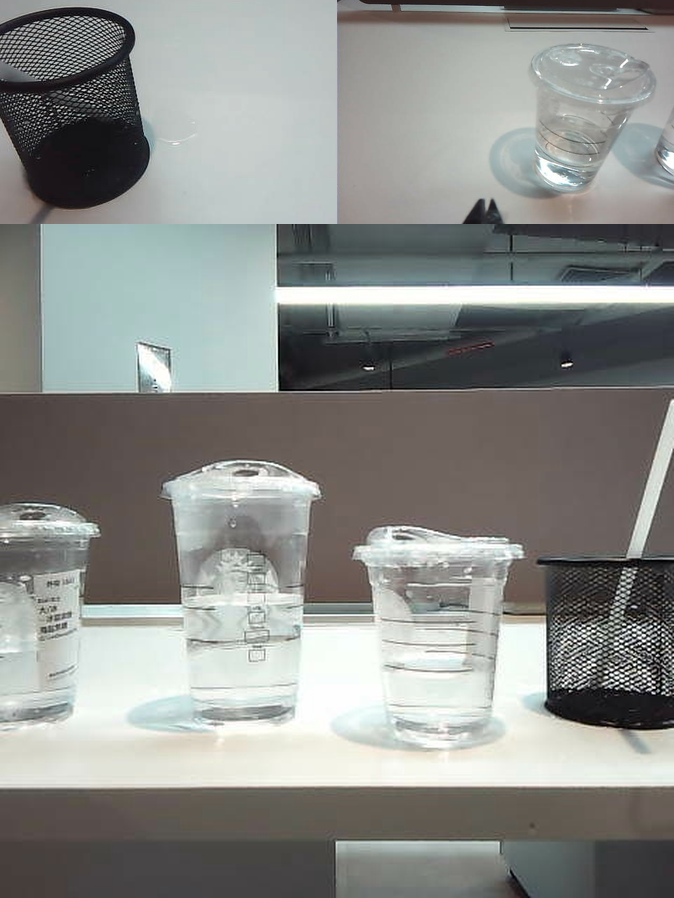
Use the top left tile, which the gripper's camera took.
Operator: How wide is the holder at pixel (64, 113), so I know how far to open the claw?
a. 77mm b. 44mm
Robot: a.
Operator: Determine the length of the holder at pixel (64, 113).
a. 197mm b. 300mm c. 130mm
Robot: c.
